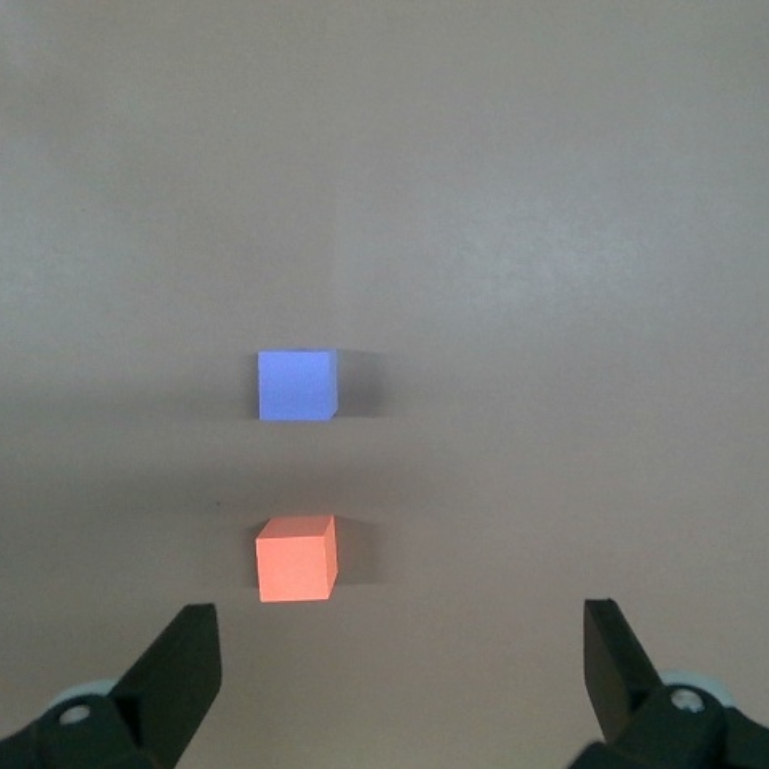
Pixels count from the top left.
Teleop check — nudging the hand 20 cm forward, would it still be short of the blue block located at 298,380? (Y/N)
Y.

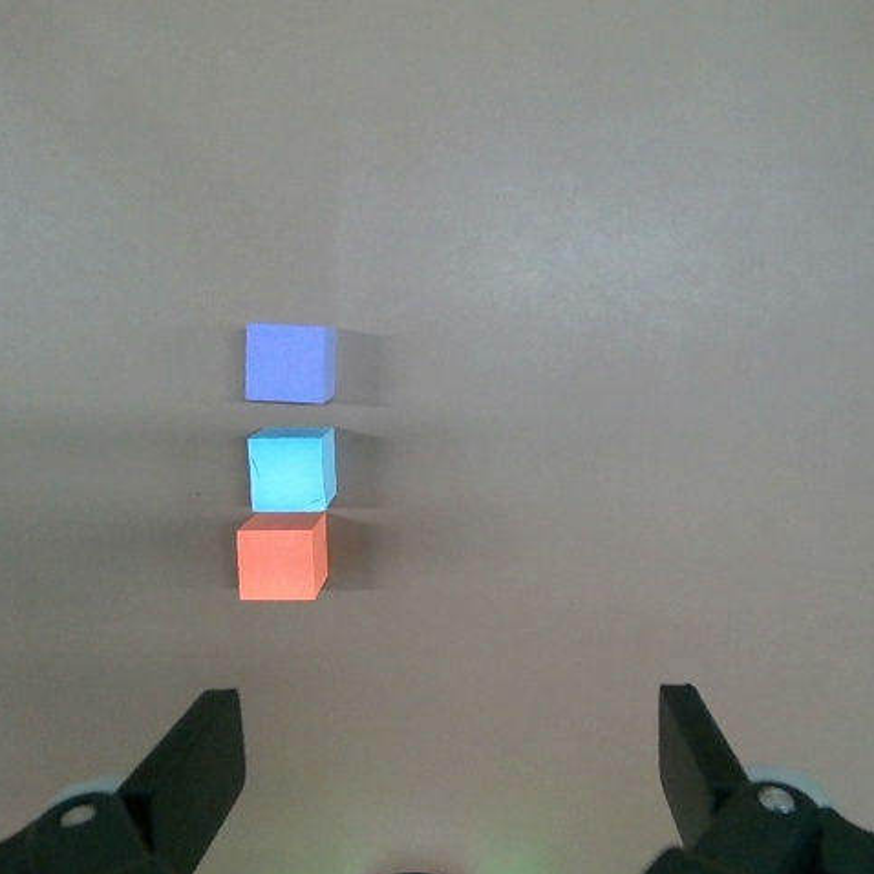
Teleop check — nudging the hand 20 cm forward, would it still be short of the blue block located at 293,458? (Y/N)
Y.

